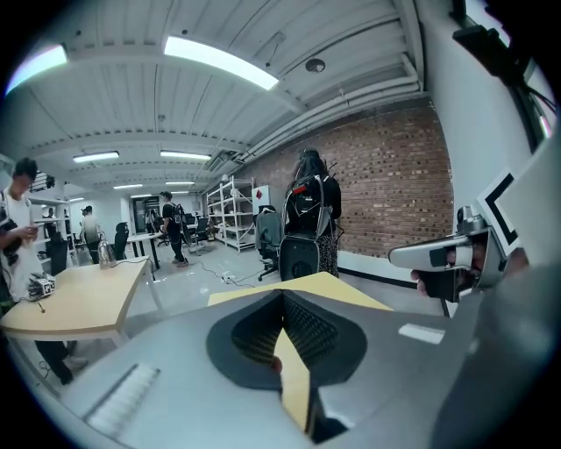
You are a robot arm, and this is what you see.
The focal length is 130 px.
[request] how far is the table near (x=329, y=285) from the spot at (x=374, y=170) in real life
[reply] About 5.8 ft.
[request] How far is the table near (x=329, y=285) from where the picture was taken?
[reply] About 1.8 ft.
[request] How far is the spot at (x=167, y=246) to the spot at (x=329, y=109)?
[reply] About 19.7 ft.
